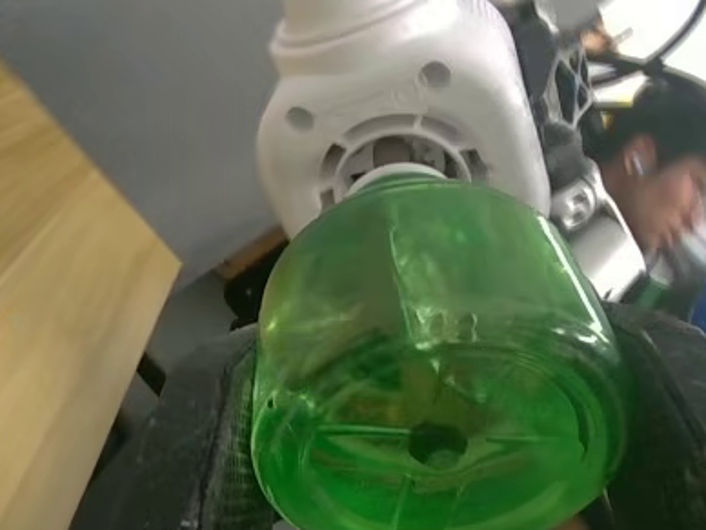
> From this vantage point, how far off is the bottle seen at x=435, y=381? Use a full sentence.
Judging by eye, the bottle seen at x=435, y=381 is 7.3cm from the camera.
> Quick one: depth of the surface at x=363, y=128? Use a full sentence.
In this image, the depth of the surface at x=363, y=128 is roughly 13.4cm.
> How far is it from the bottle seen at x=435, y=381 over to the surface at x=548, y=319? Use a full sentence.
As the crow flies, the bottle seen at x=435, y=381 to the surface at x=548, y=319 is 1.3cm.
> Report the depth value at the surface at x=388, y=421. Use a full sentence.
The distance between the lens and the surface at x=388, y=421 is 7.6cm.
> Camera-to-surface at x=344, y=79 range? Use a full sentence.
From where the picture was taken, the surface at x=344, y=79 is about 13.0cm away.
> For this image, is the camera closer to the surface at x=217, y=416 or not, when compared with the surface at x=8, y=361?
Yes
